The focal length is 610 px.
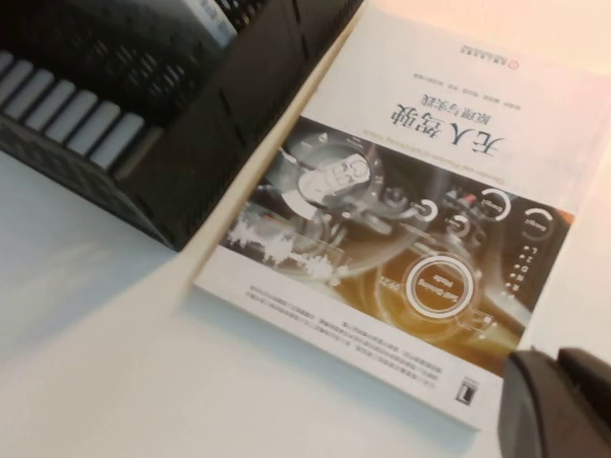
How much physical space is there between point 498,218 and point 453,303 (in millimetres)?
59

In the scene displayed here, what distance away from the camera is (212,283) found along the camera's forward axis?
1.229 feet

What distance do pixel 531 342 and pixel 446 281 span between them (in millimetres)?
55

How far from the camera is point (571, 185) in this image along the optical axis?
1.199 feet

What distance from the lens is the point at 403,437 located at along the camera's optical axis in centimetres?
32.8

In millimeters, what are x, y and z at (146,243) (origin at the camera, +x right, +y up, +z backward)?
(-106, -10, -409)

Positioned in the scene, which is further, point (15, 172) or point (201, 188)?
point (15, 172)

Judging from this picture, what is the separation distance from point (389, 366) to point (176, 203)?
6.14 inches

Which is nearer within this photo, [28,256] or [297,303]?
[297,303]

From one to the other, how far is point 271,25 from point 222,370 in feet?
0.682

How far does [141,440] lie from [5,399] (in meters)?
0.099

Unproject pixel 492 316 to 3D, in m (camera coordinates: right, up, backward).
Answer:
(0.104, -0.048, -0.340)

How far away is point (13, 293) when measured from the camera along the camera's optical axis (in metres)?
0.416

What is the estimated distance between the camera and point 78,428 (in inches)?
14.51

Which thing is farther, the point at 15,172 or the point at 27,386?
the point at 15,172

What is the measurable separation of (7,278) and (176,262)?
12.3 cm

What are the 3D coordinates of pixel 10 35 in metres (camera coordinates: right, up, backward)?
(-0.229, 0.151, -0.483)

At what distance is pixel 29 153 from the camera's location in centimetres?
40.3

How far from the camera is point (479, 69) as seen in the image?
1.339ft

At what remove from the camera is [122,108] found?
1.539 ft

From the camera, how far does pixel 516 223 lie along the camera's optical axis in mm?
359
